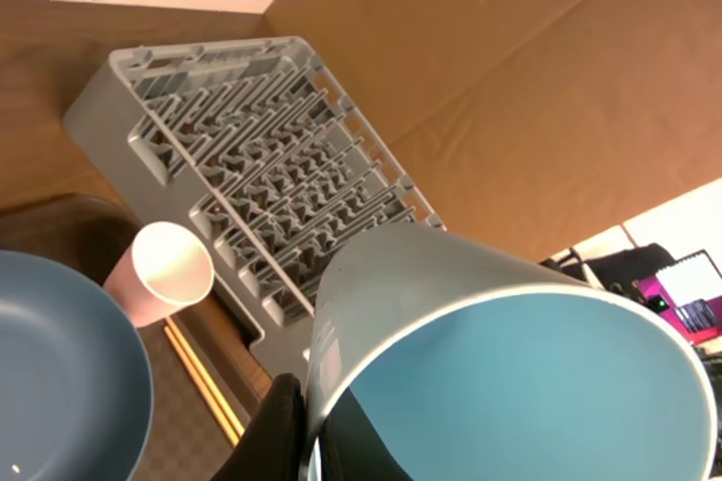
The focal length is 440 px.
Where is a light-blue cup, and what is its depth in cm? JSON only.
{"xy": [507, 361], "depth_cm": 13.1}
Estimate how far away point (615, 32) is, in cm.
74.0
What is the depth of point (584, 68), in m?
0.78
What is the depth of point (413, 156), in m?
0.97
